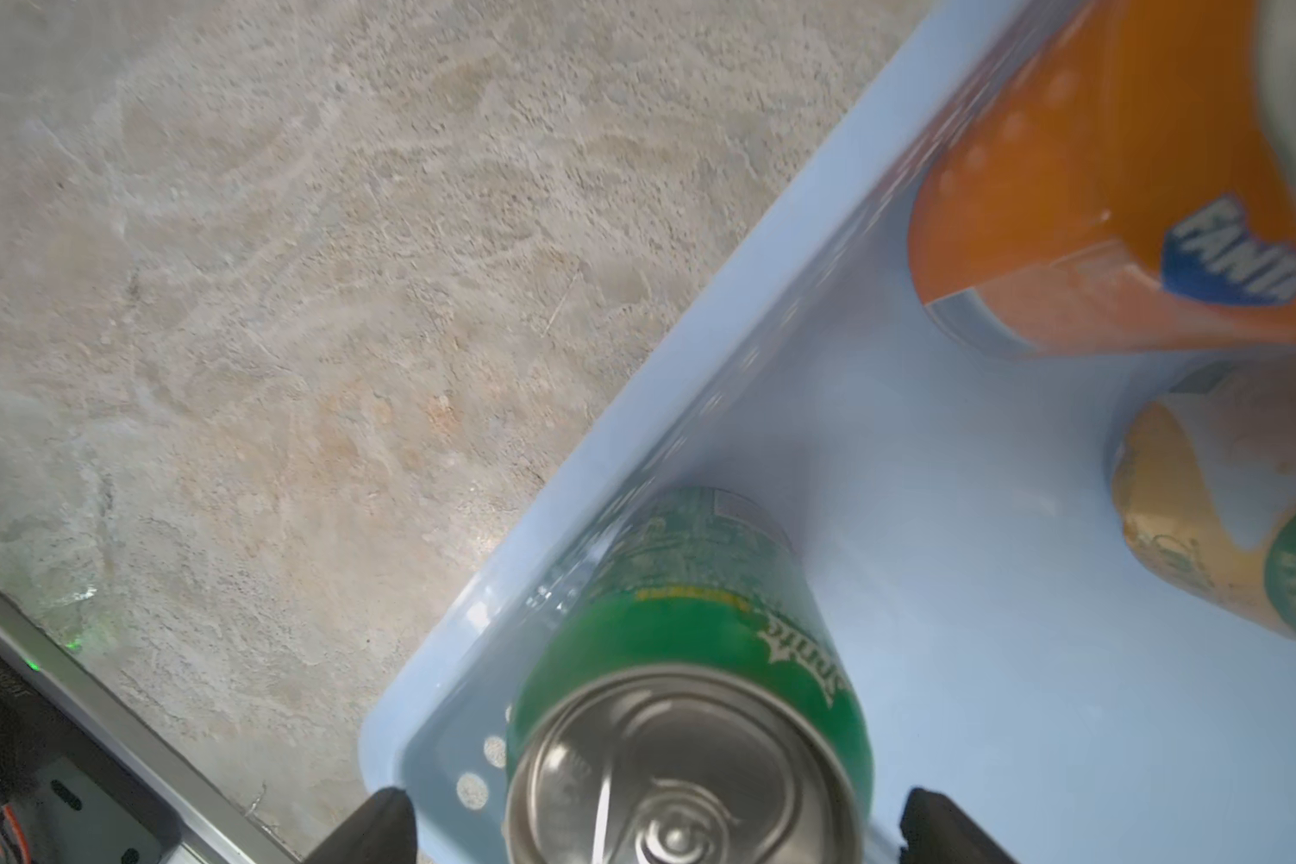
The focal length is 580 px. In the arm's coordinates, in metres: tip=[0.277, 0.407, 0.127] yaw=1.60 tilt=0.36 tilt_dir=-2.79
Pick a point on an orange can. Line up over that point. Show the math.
Orange can: pixel (1236, 168)
Going straight down, the gripper lands at: (661, 813)
Gap right in the image ≈ 0.070 m
Gap up in the image ≈ 0.088 m
Image right, in the arm's axes = (cos(yaw), sin(yaw)) = (cos(1.60), sin(1.60)) = (-0.029, 1.000)
Image up, in the arm's axes = (-sin(yaw), cos(yaw)) = (-1.000, -0.029)
Move = gap right × image right + gap up × image up = 0.070 × (-0.029, 1.000) + 0.088 × (-1.000, -0.029) = (-0.090, 0.067) m
New position = tip + move = (0.277, 0.407) + (-0.090, 0.067) = (0.187, 0.474) m
Length of the move = √((-0.090)² + 0.067²) = 0.112 m
Lined up before moving (within 0.02 m)? 0.112 ≥ 0.02, so no
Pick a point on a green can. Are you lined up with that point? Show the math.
Green can: pixel (690, 779)
Going straight down, the gripper lands at: (661, 813)
Gap right in the image ≈ 0.005 m
Gap up in the image ≈ 0.010 m
Image right, in the arm's axes = (cos(yaw), sin(yaw)) = (cos(1.60), sin(1.60)) = (-0.029, 1.000)
Image up, in the arm's axes = (-sin(yaw), cos(yaw)) = (-1.000, -0.029)
Move = gap right × image right + gap up × image up = 0.005 × (-0.029, 1.000) + 0.010 × (-1.000, -0.029) = (-0.010, 0.005) m
New position = tip + move = (0.277, 0.407) + (-0.010, 0.005) = (0.267, 0.412) m
Length of the move = √((-0.010)² + 0.005²) = 0.011 m
Lined up (within 0.02 m)? 0.011 < 0.02, so yes
